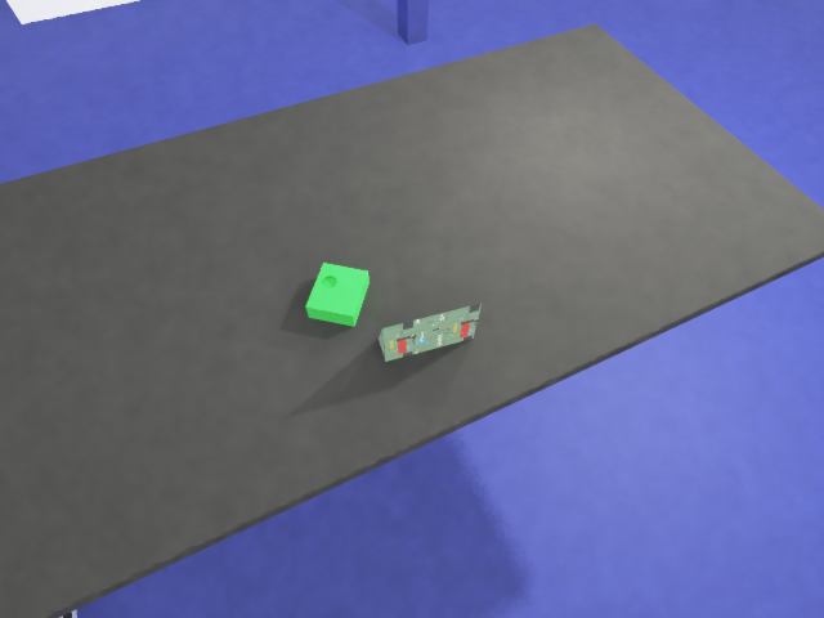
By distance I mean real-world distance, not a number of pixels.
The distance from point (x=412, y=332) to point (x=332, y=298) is 5.7 inches.
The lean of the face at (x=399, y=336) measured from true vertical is 0 deg.
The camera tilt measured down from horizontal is 58 deg.
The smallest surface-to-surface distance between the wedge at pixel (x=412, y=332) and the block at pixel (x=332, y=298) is 1.6 inches.
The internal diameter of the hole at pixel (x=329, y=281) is 0.9 inches.
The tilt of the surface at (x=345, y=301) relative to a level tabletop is 0 deg.
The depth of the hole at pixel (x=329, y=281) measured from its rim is 0.3 inches.
